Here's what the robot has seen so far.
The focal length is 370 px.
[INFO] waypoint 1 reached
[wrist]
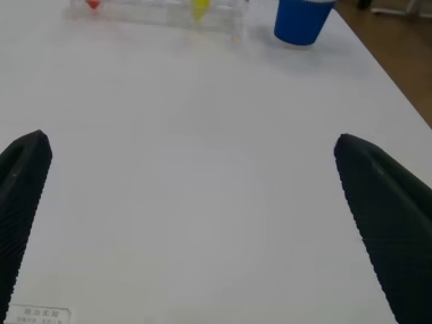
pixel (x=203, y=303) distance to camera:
22.8 centimeters
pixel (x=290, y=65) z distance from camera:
48.1 centimeters
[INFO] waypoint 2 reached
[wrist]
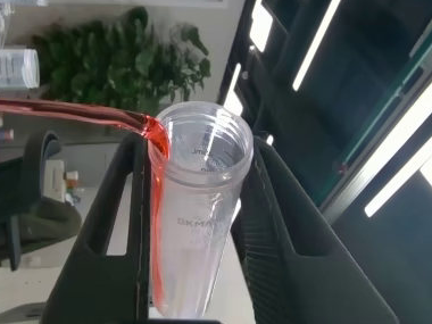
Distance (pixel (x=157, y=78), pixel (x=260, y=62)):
203.1 centimeters
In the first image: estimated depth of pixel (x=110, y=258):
23.6 centimeters
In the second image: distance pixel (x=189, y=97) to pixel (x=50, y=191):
144.6 centimeters
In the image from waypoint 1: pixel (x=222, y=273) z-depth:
24.6 centimeters
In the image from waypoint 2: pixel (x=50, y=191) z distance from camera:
289.7 centimeters
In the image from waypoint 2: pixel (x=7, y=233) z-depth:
89.9 centimeters
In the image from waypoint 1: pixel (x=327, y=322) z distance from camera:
23.6 centimeters
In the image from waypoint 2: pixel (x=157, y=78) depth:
298.4 centimeters
